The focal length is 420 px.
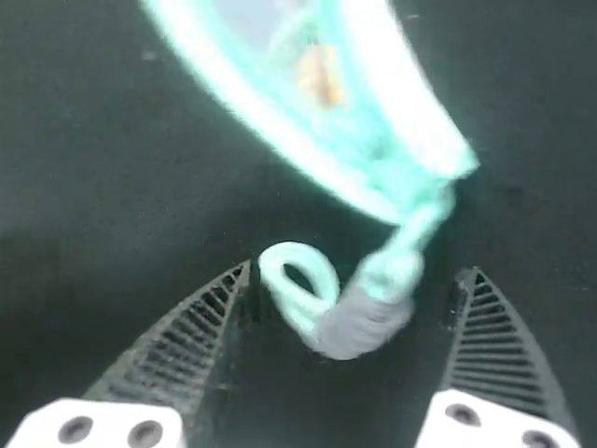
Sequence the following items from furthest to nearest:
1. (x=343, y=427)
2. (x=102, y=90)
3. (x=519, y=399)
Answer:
(x=102, y=90) > (x=343, y=427) > (x=519, y=399)

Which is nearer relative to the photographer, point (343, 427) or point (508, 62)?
point (343, 427)

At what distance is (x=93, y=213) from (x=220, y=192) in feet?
0.213

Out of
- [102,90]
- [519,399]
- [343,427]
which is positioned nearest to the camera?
[519,399]

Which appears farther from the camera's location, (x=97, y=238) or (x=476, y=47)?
(x=476, y=47)

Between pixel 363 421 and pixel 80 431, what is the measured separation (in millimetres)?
151

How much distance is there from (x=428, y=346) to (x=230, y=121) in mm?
165

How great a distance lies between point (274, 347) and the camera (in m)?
0.200

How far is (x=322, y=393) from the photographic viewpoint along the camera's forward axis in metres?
0.199

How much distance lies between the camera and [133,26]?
272mm

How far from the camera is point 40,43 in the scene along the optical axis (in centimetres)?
25.7

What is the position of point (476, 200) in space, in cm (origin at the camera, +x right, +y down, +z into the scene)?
(10.8, -1.0, 25.2)

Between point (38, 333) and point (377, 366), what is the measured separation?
6.20 inches

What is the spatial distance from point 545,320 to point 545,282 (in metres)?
0.022

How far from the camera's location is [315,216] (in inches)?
9.11

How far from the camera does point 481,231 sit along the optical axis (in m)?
0.244

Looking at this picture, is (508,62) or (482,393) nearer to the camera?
(482,393)

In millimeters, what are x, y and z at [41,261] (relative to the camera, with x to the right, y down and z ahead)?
(-121, 21, 205)

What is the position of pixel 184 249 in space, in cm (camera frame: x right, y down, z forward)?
(-5.6, 1.6, 21.6)

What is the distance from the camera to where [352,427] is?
0.639ft

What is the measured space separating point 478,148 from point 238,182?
15.2 centimetres

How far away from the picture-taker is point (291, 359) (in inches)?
7.95

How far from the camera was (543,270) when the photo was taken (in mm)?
238
